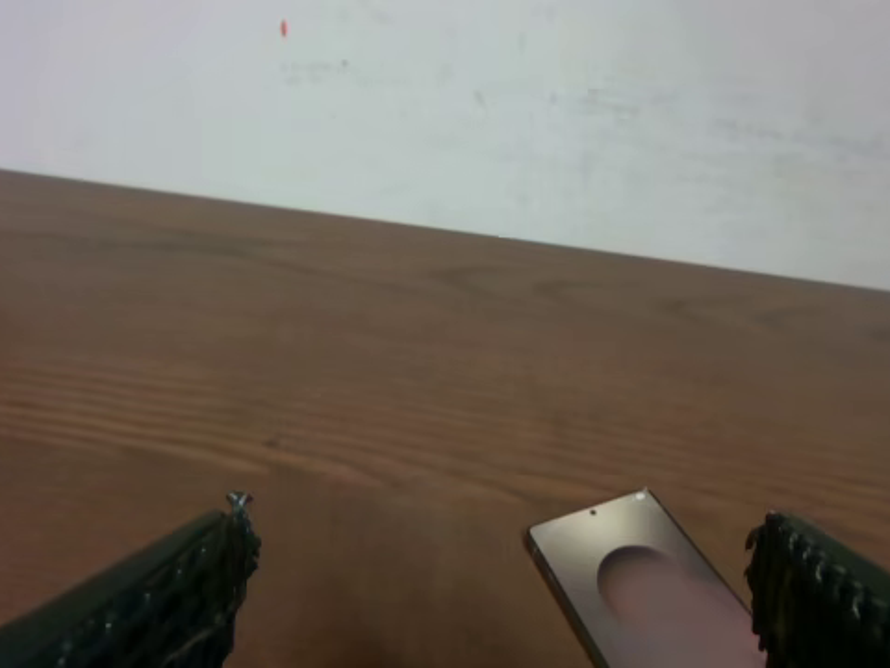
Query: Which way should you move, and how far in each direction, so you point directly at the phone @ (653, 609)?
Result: right 68 millimetres, down 157 millimetres
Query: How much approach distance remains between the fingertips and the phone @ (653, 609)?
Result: about 117 millimetres
